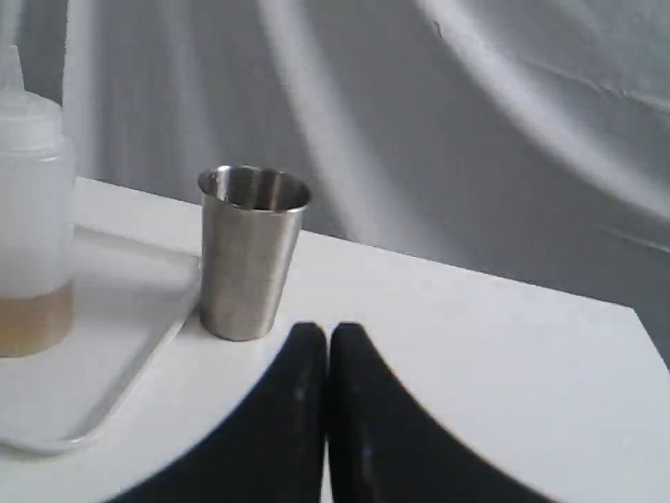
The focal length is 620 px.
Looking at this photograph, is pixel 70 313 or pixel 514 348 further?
pixel 514 348

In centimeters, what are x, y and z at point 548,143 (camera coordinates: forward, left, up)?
(119.1, -40.3, 20.4)

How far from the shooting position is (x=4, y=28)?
1.135 metres

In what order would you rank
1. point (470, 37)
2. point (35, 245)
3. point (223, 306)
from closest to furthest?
point (35, 245) → point (223, 306) → point (470, 37)

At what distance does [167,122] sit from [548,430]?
0.992 metres

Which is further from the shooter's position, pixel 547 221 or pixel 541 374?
pixel 547 221

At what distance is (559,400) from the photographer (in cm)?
54.7

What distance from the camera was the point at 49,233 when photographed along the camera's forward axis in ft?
1.331

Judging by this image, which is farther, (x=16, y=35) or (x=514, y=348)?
(x=16, y=35)

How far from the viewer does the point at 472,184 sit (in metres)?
1.248

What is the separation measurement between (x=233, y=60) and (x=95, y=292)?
763 millimetres

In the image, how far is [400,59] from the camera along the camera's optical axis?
1142 millimetres

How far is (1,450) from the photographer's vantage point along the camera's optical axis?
365mm

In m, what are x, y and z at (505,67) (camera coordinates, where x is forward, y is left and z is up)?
(1.128, -0.307, 0.331)

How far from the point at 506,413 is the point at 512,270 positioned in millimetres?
854

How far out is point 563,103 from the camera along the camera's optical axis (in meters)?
1.149

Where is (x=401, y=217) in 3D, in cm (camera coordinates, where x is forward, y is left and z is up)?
(129.8, -13.8, 7.0)

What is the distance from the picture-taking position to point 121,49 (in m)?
1.190

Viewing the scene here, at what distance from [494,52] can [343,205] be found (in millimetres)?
415

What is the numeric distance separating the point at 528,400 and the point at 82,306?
1.240 ft

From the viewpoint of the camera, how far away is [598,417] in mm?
536

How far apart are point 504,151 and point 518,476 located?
86.1 centimetres

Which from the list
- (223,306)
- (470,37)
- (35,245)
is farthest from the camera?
(470,37)
